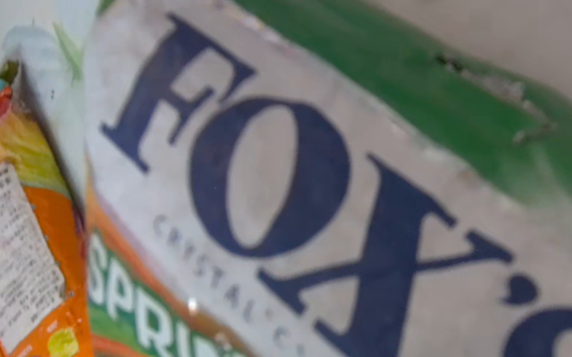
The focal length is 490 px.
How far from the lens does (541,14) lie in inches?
3.26

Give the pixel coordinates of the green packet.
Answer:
(381, 245)

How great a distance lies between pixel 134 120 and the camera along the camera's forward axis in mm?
78

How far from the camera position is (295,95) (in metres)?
0.071

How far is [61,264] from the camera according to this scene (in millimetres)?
208

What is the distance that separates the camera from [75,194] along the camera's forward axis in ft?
0.752

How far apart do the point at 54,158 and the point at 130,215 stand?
17.2cm

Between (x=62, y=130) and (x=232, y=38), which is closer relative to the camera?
(x=232, y=38)

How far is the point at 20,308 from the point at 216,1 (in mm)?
181

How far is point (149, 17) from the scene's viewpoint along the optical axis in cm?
8.1

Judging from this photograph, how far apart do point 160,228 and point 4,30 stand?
21.6 centimetres

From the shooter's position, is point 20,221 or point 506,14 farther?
point 20,221

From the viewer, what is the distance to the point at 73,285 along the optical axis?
0.671ft

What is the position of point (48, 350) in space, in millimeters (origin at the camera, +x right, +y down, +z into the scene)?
(-92, 65, 208)

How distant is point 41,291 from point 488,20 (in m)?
0.188

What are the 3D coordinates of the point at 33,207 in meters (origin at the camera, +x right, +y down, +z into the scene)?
(-0.095, 0.013, 0.217)

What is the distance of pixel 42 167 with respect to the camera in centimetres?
22.6
